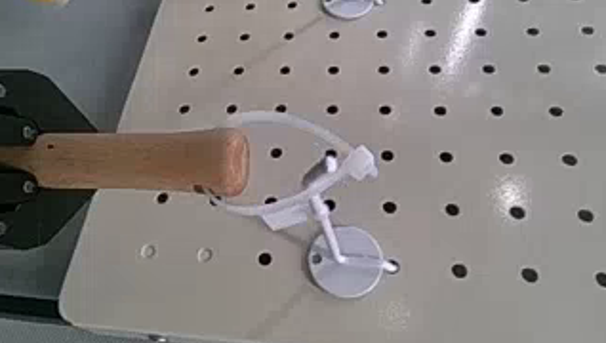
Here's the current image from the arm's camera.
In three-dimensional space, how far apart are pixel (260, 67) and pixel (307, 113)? roughly 1.8 inches
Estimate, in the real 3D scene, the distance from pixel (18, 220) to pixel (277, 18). roughly 8.4 inches
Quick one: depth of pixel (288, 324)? roughly 7.1 inches
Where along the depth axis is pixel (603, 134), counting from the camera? roughly 8.6 inches
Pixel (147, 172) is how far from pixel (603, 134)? roughly 8.7 inches
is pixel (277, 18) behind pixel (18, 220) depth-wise yes
